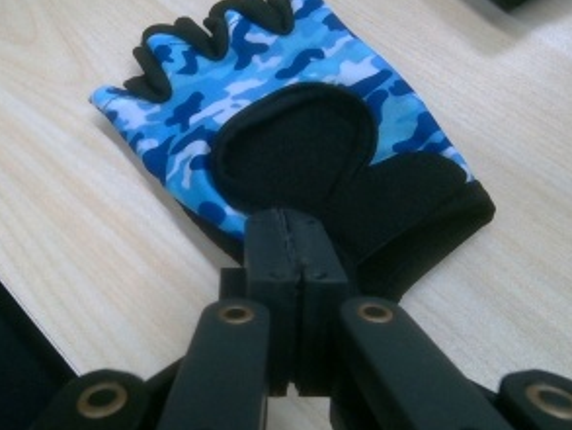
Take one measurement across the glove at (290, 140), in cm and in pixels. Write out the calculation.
Real span ≈ 11.9 cm
Edge pixels: (177, 22), (420, 274)
Apparent span = √((420 − 177)² + (274 − 22)²) = 350 px
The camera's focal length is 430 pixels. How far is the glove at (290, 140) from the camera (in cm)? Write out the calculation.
Depth = focal length × real span / apparent span = 430 × 11.9 / 350 = 14.6 cm
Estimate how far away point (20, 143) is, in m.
0.148
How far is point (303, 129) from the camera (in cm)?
13.6
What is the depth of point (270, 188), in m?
0.119
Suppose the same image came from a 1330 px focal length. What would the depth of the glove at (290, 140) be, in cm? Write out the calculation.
Depth = focal length × real span / apparent span = 1330 × 11.9 / 350 = 45.2 cm
